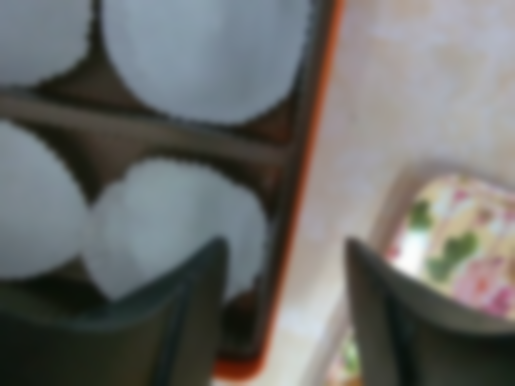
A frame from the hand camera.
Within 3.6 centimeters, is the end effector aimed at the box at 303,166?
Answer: Yep
